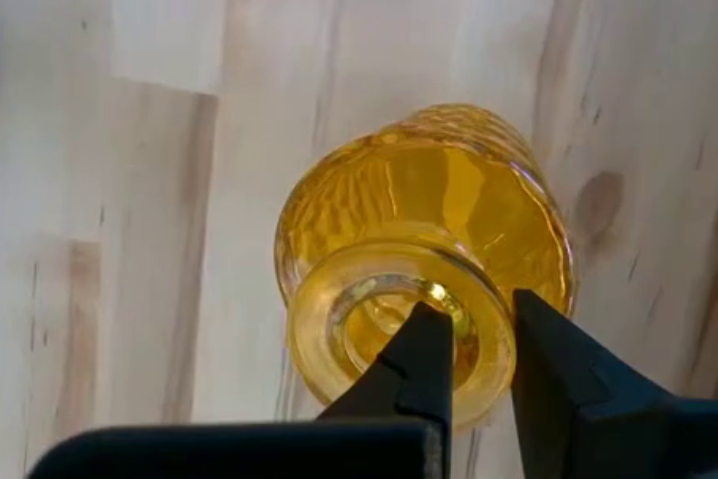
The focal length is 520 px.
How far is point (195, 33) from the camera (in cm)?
19.7
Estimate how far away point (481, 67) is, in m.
0.20
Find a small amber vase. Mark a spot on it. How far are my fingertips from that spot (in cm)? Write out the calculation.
Where the fingertips would meet: at (476, 316), depth ≈ 10.9 cm
Small amber vase: at (419, 222), depth ≈ 11.1 cm
Forward = object depth - fingertip depth = 11.1 - 10.9 = 0.2 cm
Right of the fingertips ≈ -1.2 cm
Down from the fingertips ≈ -2.0 cm
Total distance = sqrt(forward^2 + right^2 + down^2) = sqrt(0.2^2 + (-1.2)^2 + (-2.0)^2) = 2.3 cm
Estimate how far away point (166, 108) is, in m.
0.20
